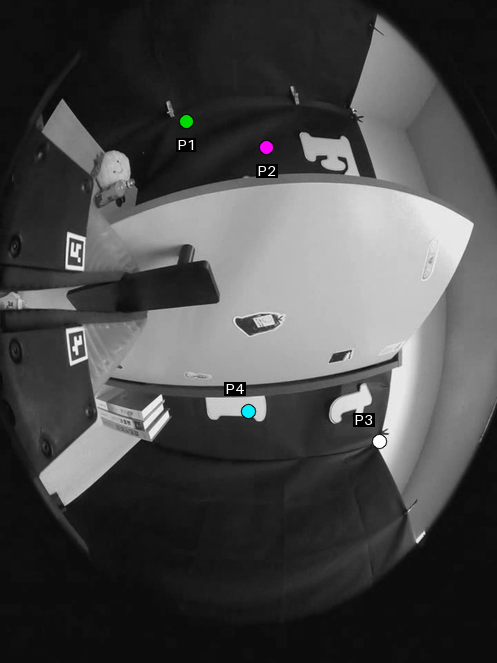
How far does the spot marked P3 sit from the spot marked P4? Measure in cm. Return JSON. {"value_cm": 85.2}
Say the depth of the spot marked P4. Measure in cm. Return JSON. {"value_cm": 91.6}
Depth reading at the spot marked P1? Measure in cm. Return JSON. {"value_cm": 65.2}
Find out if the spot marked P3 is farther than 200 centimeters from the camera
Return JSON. {"value": false}
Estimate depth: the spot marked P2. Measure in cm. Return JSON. {"value_cm": 70.7}
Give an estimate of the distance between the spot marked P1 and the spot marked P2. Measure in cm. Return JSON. {"value_cm": 45.2}
